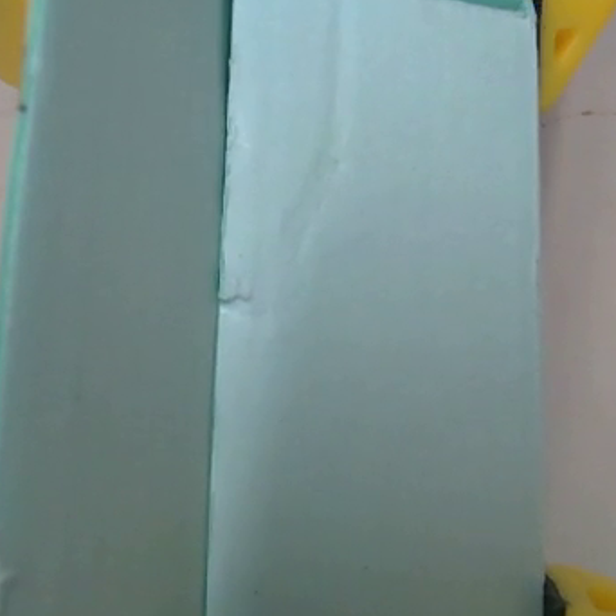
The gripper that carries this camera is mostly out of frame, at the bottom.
Lining up with the box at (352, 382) — what's the left/right and up/down move for the gripper? No need to be exact. Left 0 centimeters, then up 3 centimeters
